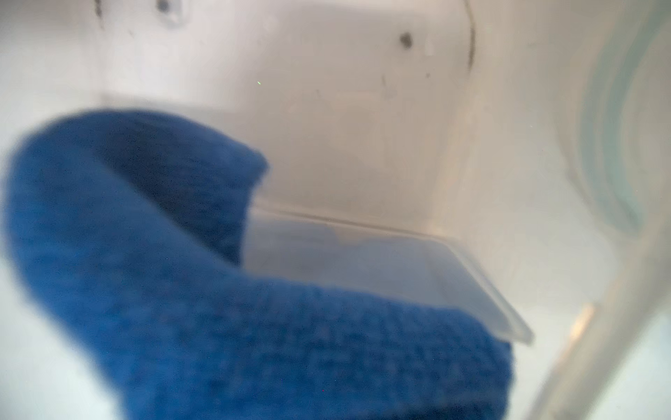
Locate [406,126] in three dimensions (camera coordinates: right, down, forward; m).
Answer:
(0.025, -0.027, 0.087)

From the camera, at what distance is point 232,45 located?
0.263 feet

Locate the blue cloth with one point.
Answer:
(217, 291)

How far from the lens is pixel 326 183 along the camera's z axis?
93 millimetres

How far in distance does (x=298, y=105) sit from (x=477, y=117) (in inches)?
2.54

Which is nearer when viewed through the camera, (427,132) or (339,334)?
(339,334)

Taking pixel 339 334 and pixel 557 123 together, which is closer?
pixel 339 334

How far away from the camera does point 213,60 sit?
81 millimetres

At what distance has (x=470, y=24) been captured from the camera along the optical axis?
0.255ft

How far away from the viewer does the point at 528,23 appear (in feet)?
0.249

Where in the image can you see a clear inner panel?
(399, 254)

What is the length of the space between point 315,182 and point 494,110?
0.226ft

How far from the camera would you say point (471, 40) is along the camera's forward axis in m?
0.079

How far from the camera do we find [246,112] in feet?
0.281

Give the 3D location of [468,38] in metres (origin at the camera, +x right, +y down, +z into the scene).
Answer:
(0.043, -0.053, 0.079)

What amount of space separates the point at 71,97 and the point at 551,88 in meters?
0.168

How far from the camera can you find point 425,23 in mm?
78
